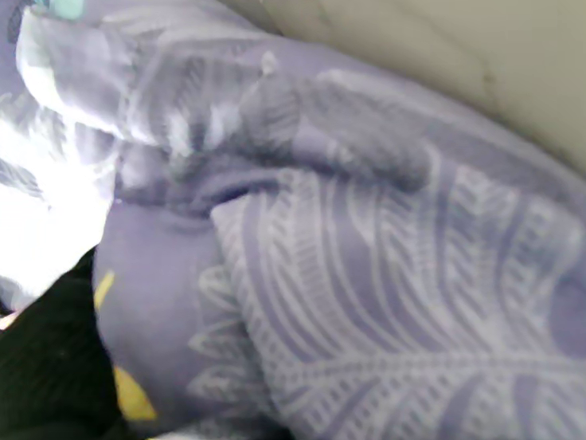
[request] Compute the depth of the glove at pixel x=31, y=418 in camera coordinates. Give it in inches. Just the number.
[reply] 2.2
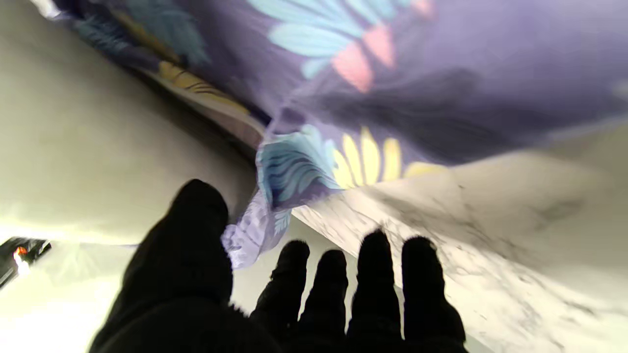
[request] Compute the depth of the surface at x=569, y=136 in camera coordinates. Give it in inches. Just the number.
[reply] 2.6
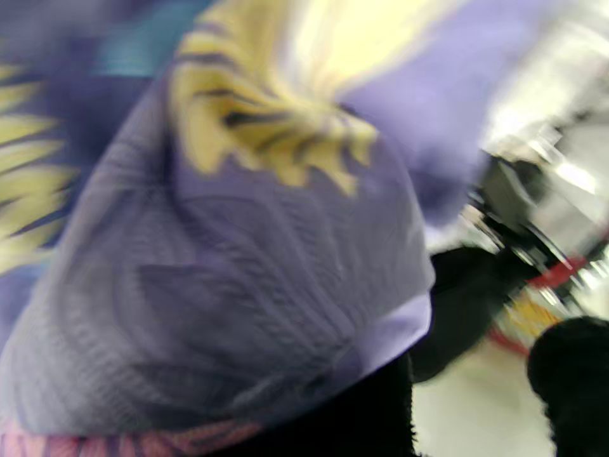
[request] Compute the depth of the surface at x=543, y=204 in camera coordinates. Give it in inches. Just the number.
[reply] 8.8
